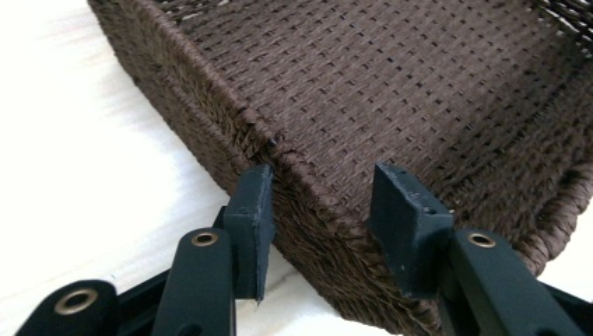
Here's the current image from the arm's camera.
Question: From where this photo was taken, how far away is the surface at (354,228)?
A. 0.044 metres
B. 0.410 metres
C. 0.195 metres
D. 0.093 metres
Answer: D

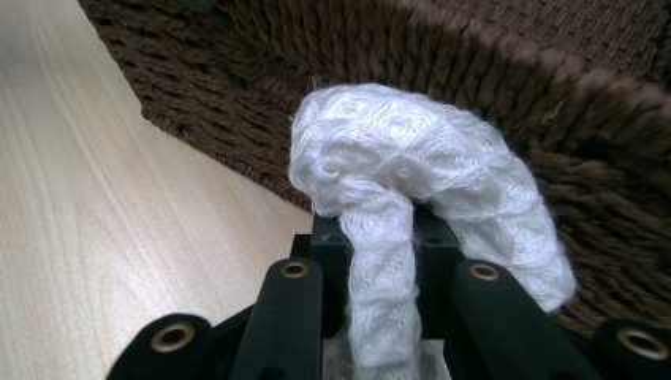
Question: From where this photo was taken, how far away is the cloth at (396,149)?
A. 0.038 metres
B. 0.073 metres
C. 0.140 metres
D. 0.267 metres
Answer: B

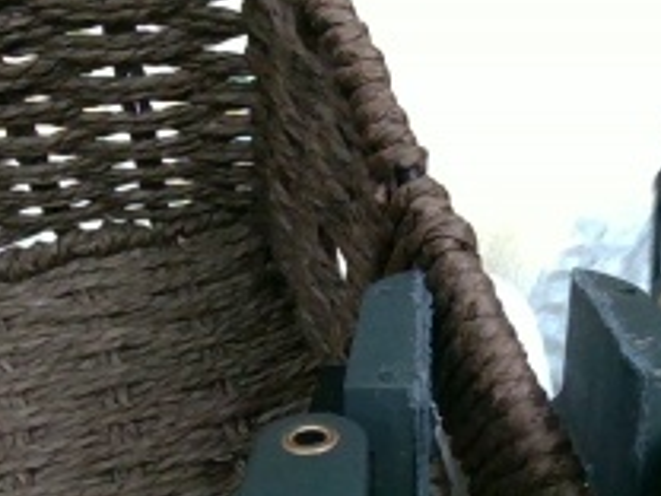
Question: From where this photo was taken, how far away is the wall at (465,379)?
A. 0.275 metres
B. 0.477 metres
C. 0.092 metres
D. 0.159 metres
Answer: C

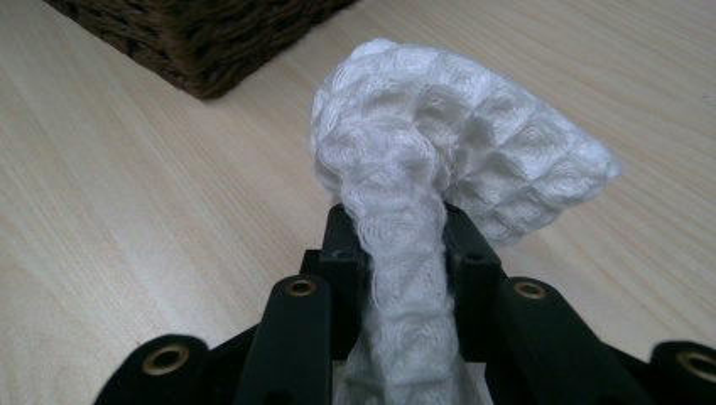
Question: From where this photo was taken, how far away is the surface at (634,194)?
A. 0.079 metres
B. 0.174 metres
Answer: B

